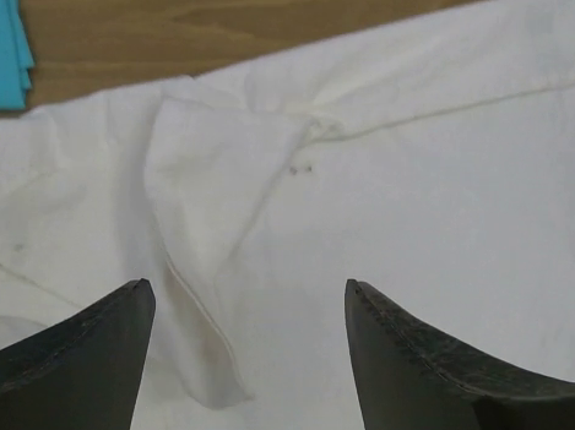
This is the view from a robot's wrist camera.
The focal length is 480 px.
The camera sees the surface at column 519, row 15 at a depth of 37 cm.
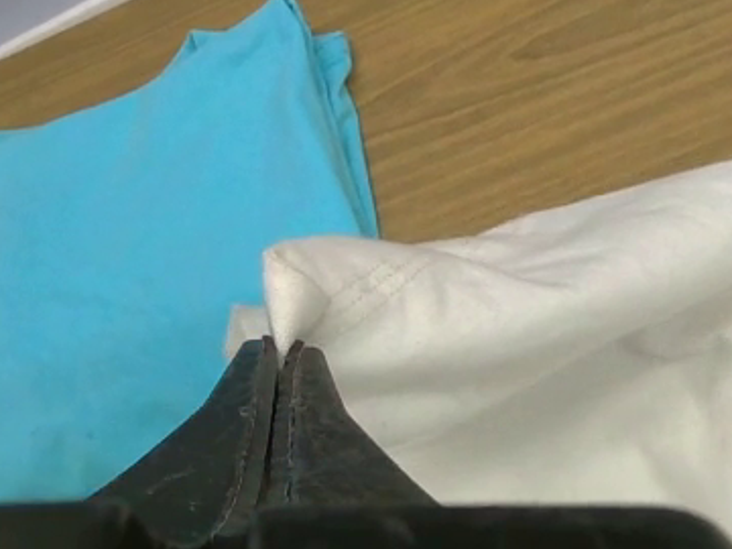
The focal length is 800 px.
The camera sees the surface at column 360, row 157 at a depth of 36 cm.
